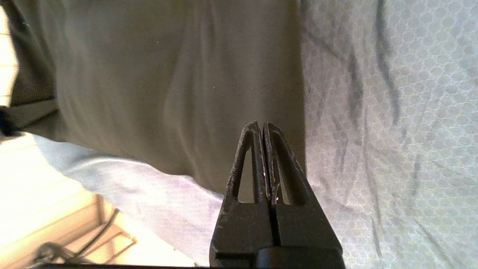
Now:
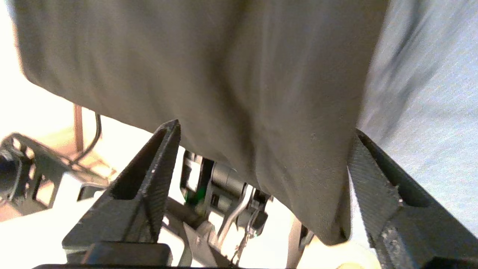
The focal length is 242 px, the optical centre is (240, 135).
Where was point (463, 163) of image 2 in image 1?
out of view
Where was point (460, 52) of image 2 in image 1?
[351, 238]
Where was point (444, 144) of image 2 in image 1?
out of view
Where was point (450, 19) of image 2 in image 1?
[340, 218]
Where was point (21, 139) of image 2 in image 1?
[54, 249]
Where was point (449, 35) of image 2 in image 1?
[342, 227]
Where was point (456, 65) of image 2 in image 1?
[352, 246]
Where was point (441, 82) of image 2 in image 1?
[347, 255]
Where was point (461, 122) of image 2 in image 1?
out of view
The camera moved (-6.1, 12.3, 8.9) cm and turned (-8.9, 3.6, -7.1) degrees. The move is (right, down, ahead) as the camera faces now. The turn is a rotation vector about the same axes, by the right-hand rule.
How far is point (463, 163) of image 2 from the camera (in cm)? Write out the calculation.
Match in image 1: out of view, so can't triangulate
Estimated depth: about 17.2 cm
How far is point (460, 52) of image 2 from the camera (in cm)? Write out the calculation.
Match in image 1: (351, 238)
Lens distortion: small
Without the rotation = (351, 238) rotated by (8.9, -3.6, 7.1) degrees = (318, 205)
Parallax in y = 205 - 52 = 153 px
Pixels from centre = 205 - 135 = 70 px
Depth = (focal length * move down - pixels from centre * move ahead) / parallax = (242 * 12.3 - 70 * 8.9) / 153 = (2976.6 - 623) / 153 = 2353.6 / 153 = 15.4 cm
